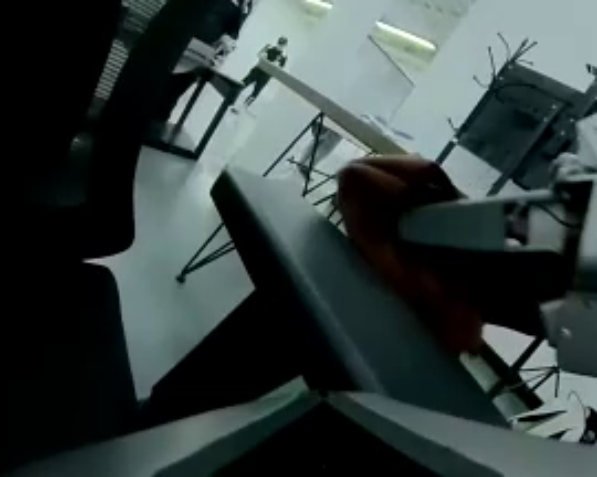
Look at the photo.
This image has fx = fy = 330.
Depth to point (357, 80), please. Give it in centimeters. 277.2 cm
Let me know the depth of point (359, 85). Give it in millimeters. 2827 mm
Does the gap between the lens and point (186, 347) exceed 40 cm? Yes
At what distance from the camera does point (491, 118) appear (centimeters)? 170.4 cm
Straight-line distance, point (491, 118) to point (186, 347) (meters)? 1.942 m
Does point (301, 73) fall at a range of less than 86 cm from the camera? No
